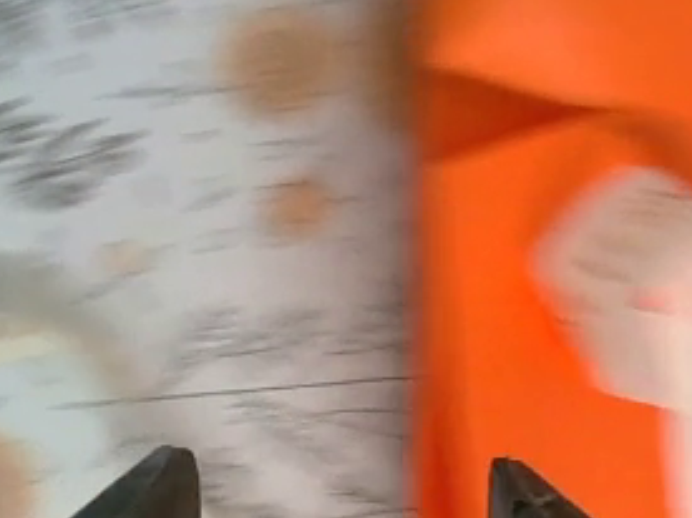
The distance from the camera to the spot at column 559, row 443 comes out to 26 centimetres.
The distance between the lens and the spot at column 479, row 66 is 24 centimetres.
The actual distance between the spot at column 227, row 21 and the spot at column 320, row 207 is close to 5 centimetres.
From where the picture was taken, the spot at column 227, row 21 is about 25 centimetres away.
